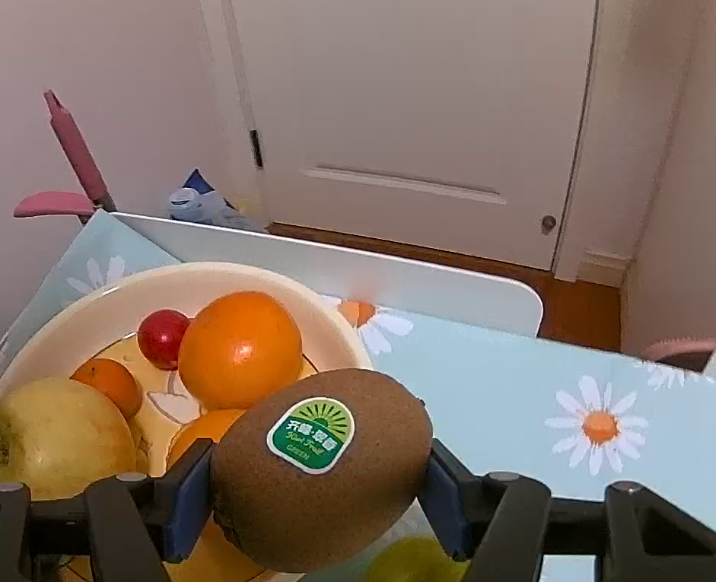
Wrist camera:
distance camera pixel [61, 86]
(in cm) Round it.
Depth: 81 cm.
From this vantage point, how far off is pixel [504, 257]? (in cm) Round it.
It's about 141 cm away.
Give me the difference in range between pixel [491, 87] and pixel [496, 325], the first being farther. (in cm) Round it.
My estimate is 79 cm.
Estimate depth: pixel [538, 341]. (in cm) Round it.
About 30 cm from the camera.
